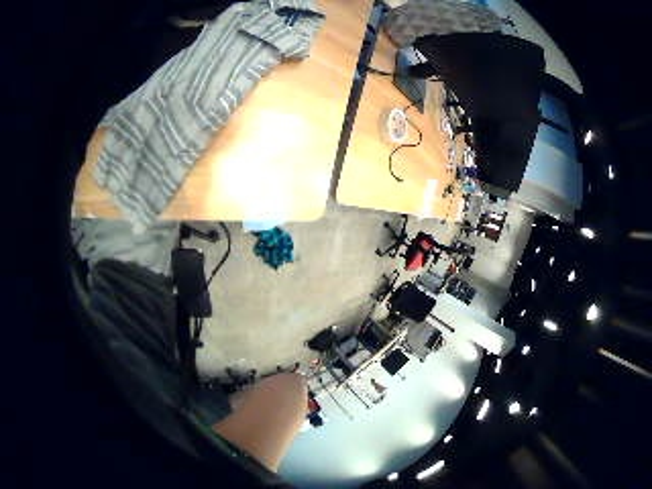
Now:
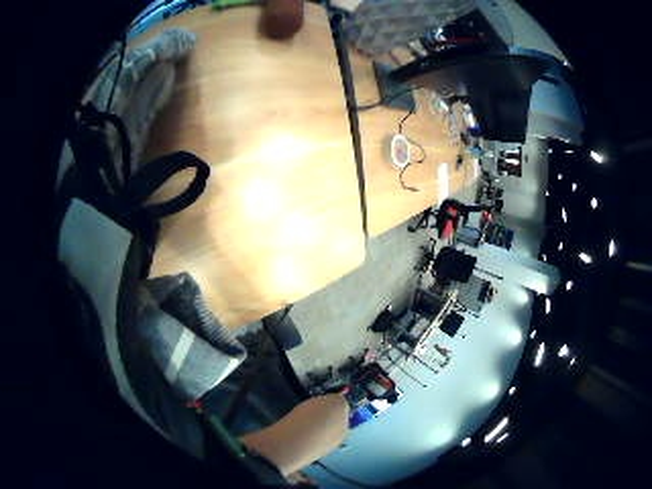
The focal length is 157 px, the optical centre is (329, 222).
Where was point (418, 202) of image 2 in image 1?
[400, 199]
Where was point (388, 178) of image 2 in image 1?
[377, 148]
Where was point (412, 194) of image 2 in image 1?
[396, 184]
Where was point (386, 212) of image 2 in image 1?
[363, 185]
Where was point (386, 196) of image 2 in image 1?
[368, 165]
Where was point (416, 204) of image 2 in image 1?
[397, 200]
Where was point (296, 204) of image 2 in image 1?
[274, 90]
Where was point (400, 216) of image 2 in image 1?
[376, 202]
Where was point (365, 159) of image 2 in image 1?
[360, 112]
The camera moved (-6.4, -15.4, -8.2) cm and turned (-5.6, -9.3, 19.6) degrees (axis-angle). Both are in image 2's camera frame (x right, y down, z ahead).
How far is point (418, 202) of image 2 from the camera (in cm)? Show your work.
In image 1: (400, 199)
Lens distortion: too large to triangulate
Depth ≈ 54.1 cm
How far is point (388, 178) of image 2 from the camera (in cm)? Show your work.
In image 1: (377, 148)
Lens distortion: too large to triangulate
Depth ≈ 42.5 cm
